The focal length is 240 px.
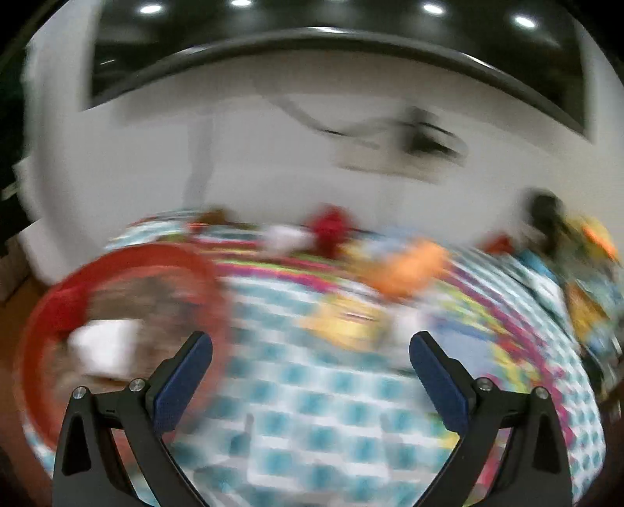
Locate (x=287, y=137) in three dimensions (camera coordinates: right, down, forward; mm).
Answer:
(-39, -211, 358)

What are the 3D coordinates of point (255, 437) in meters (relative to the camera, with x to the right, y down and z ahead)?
(-0.044, 0.134, 0.149)

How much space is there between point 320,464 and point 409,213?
15.60 inches

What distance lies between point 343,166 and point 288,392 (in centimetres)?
33.8

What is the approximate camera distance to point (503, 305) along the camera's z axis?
27.0 centimetres

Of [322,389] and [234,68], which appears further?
[234,68]

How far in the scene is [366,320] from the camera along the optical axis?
0.220m

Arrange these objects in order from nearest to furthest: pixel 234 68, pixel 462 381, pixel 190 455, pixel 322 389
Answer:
pixel 462 381 < pixel 190 455 < pixel 322 389 < pixel 234 68

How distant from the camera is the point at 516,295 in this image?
0.286 meters

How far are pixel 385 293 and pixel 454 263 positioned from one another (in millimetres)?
205

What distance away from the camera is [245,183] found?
16.41 inches

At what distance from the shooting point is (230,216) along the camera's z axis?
459 millimetres

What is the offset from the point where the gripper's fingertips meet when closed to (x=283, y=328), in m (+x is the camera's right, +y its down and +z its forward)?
(-0.030, 0.030, 0.116)

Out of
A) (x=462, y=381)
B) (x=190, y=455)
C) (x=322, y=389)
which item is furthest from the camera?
(x=322, y=389)

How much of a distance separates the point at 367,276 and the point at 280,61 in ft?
1.169

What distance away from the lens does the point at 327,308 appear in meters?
0.230

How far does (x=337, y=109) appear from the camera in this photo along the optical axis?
12.55 inches

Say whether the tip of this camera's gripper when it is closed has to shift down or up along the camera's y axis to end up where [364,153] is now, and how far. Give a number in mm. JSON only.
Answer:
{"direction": "up", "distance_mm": 216}

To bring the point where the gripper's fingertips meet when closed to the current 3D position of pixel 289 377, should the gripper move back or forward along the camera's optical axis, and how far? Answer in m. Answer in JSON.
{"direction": "forward", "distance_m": 0.069}

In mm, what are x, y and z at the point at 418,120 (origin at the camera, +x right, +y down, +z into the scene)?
(169, -228, 302)

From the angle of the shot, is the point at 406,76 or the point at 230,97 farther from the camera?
the point at 230,97

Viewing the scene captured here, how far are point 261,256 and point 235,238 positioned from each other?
7.4 cm

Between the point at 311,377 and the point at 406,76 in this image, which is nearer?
the point at 311,377

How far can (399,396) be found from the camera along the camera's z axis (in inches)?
7.09

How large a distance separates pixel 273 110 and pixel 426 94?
0.250 metres

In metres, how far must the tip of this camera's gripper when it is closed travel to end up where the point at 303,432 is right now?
0.098

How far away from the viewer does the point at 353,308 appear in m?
0.231
